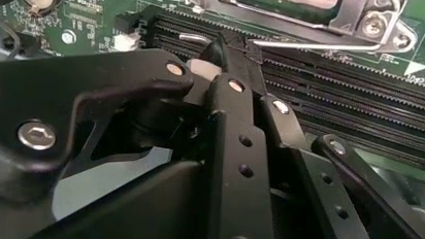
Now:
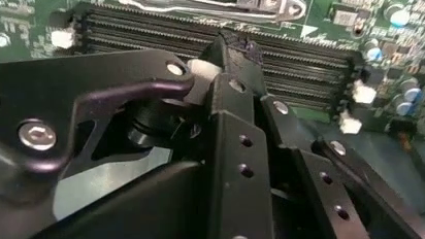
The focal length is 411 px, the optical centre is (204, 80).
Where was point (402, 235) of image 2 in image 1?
on the gripper
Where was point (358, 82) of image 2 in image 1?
out of view
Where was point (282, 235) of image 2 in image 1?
on the gripper
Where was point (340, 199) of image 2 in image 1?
on the gripper
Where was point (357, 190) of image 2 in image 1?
on the gripper
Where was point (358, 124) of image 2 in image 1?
out of view
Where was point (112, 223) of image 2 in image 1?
on the gripper
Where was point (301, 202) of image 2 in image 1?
on the gripper
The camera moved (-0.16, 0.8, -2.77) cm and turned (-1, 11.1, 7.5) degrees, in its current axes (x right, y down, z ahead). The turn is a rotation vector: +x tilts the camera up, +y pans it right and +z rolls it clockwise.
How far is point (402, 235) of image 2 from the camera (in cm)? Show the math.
Same point in image 1: it moves with the camera, so can't triangulate
Depth by eye ~ 9.4 cm
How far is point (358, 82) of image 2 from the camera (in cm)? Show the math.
Same point in image 1: out of view, so can't triangulate
Depth by eye ~ 19.5 cm
